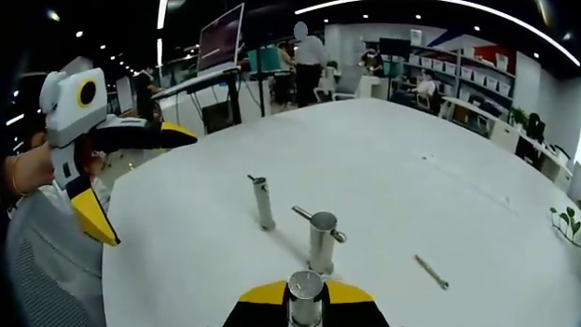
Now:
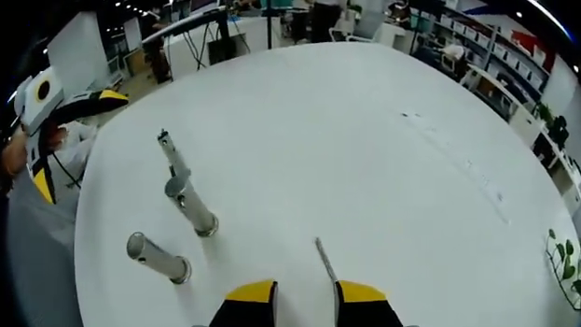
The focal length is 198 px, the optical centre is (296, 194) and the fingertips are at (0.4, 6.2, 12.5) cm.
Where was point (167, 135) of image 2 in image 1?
[262, 180]
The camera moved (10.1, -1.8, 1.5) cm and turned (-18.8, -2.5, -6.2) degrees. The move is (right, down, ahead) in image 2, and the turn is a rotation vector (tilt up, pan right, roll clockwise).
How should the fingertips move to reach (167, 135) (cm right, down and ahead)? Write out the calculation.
Match in image 1: (262, 180)
Lens distortion: too large to triangulate
Estimated depth ≈ 15.7 cm
Right of the camera ≈ -12.6 cm
Down from the camera ≈ -5.7 cm
Offset = (right, down, depth) - fingertips = (-12.6, -5.7, 15.7) - (0.4, 6.2, 12.5) = (-13.0, -11.9, 3.2) cm
Between the fingers? no
